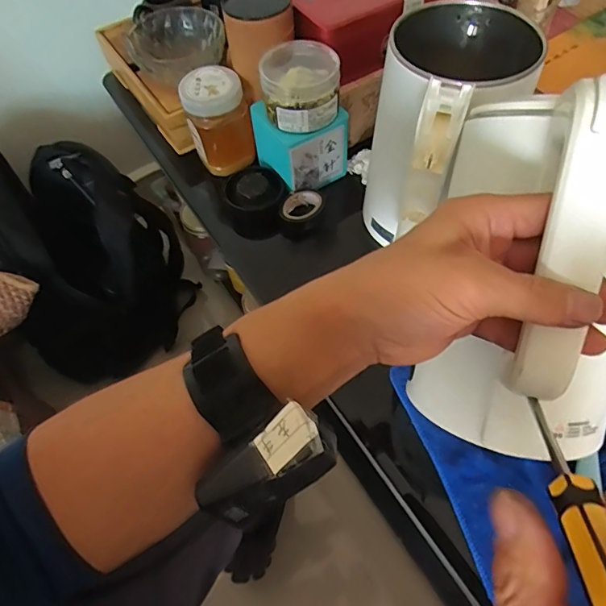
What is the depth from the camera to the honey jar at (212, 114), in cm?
56.4
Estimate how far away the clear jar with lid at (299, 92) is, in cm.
49.3
